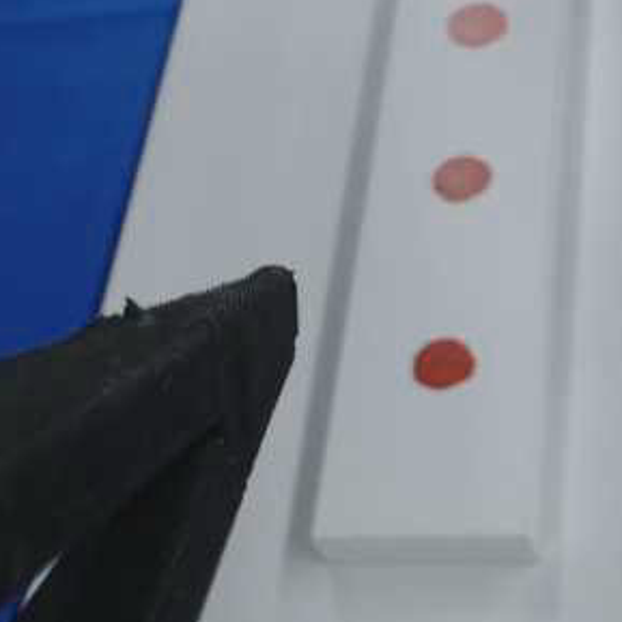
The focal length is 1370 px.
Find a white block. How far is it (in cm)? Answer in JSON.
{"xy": [435, 472], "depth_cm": 35.1}
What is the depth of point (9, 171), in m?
0.47
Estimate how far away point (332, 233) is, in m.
0.43
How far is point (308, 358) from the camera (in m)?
0.40
